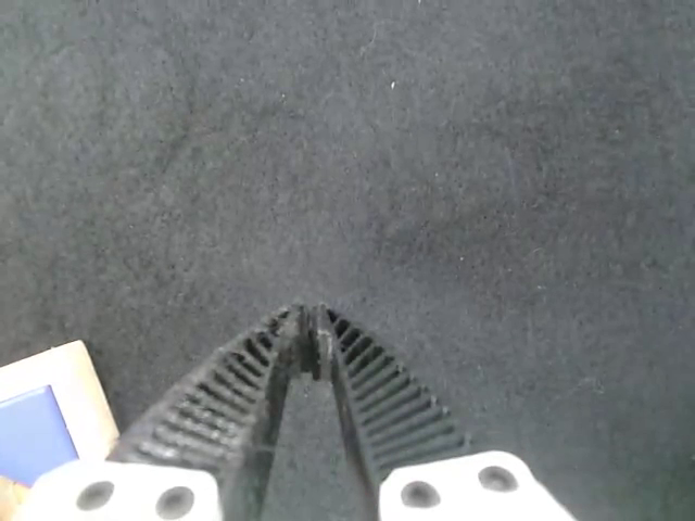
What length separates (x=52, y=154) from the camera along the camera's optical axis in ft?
0.53

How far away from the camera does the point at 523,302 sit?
0.15m

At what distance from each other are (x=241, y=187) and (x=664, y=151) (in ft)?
0.42

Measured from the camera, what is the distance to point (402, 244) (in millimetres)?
155

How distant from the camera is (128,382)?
0.16 m

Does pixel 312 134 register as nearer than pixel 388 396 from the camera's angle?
No

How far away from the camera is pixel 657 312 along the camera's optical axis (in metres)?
0.15

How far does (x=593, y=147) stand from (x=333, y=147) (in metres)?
0.08

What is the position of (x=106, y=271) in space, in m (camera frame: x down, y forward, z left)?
(0.006, 0.163, 0.077)

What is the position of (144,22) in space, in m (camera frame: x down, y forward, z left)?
(-0.074, 0.159, 0.063)

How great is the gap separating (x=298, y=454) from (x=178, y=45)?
0.449ft

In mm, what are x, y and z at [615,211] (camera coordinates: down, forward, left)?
(-13, 149, -82)

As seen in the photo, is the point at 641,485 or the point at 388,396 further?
the point at 641,485

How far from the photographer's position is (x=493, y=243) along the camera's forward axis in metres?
0.15

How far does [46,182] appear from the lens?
16.3 cm

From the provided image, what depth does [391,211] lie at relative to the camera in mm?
155

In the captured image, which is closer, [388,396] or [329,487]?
[388,396]

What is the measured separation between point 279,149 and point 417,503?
0.11 metres

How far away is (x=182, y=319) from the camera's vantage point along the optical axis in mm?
161

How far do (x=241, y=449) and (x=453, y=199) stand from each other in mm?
100

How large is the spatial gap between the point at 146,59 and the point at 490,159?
4.48 inches
